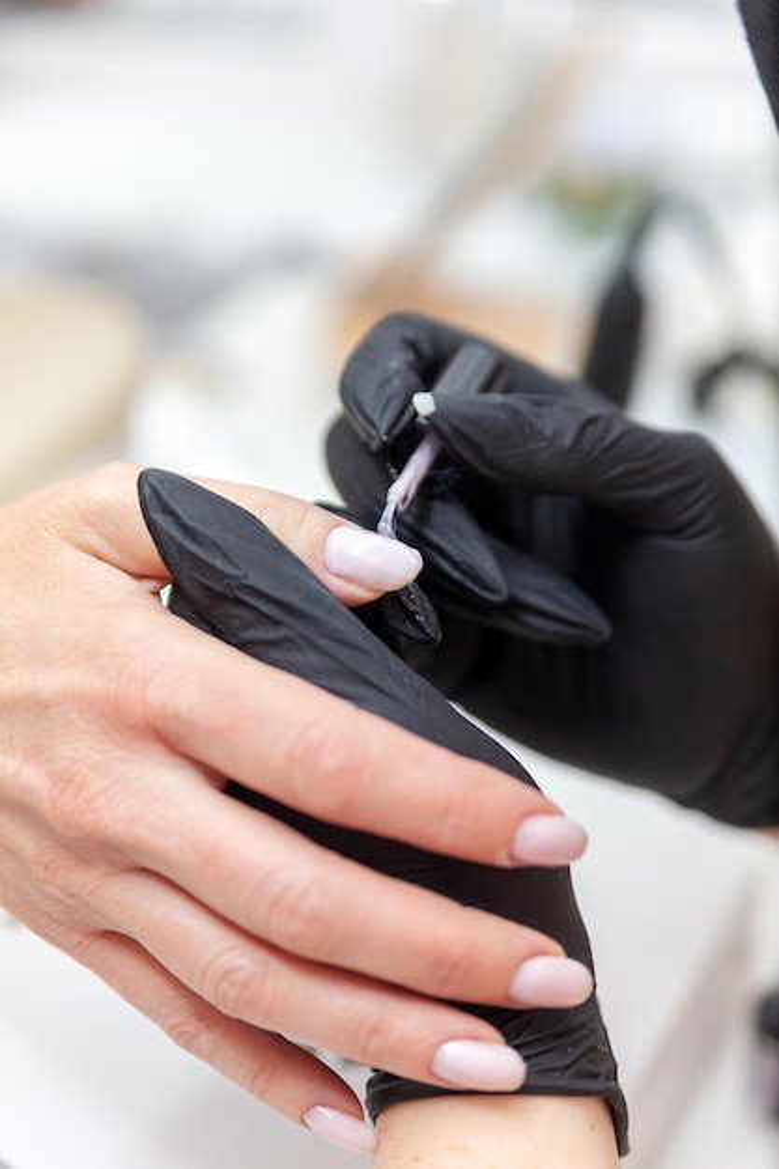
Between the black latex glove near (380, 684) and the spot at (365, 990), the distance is 5.8 centimeters.
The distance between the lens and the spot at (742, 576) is 45.4 centimeters.
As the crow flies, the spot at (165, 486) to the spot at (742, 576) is 17.2 centimeters.
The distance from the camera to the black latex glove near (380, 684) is 33.8 centimeters.
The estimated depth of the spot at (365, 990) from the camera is 32.6 centimeters.
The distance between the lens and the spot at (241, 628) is 34.1 centimeters.
